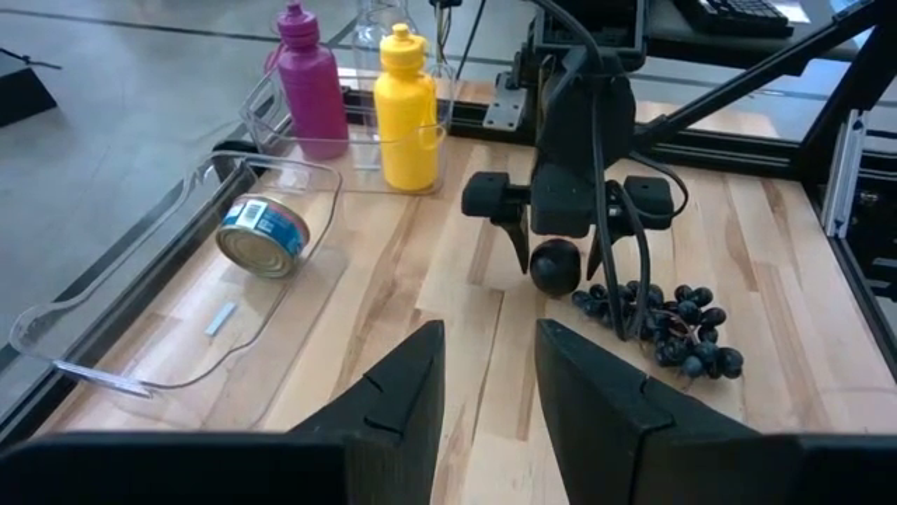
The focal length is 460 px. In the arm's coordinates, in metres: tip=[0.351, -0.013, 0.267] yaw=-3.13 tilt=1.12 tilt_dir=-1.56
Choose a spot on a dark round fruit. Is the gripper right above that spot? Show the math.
Dark round fruit: pixel (555, 272)
Going straight down, the gripper lands: below the picture
Offset right in the picture ≈ 0.091 m
Offset up in the picture ≈ 0.240 m
Picture right, in the arm's axes = (cos(yaw), sin(yaw)) = (cos(-3.13), sin(-3.13)) = (-1.000, -0.012)
Picture up, in the arm's axes = (-sin(yaw), cos(yaw)) = (0.012, -1.000)
Move = offset right × picture right + offset up × picture up = 0.091 × (-1.000, -0.012) + 0.240 × (0.012, -1.000) = (-0.088, -0.241) m
Goal = tip + move = (0.351, -0.013) + (-0.088, -0.241) = (0.263, -0.254) m
Length of the move = √((-0.088)² + (-0.241)²) = 0.257 m
Lined up (within 0.02 m)? 0.257 ≥ 0.02, so no
